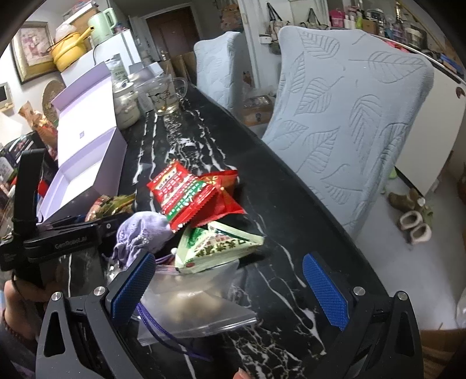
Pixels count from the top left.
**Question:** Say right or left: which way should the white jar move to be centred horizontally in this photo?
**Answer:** right

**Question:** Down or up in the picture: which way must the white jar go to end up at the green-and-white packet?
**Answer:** down

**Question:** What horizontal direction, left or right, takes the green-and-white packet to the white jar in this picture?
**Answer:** left

